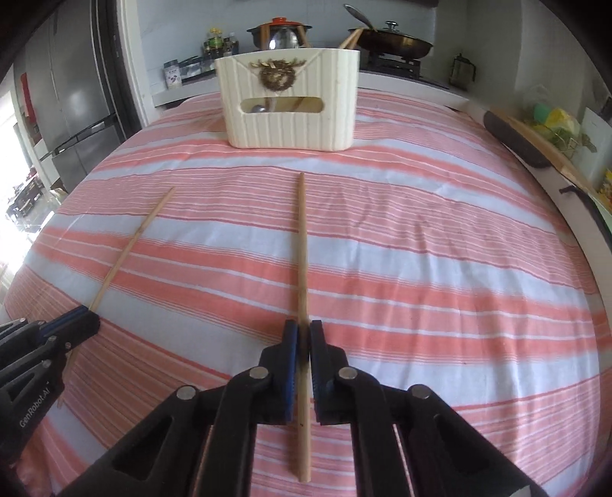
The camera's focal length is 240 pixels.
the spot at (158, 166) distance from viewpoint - 259 mm.
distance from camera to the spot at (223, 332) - 126 mm.
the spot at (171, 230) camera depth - 181 mm.
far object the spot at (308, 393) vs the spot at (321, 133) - The spot at (321, 133).
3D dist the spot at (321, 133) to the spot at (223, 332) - 225 mm.
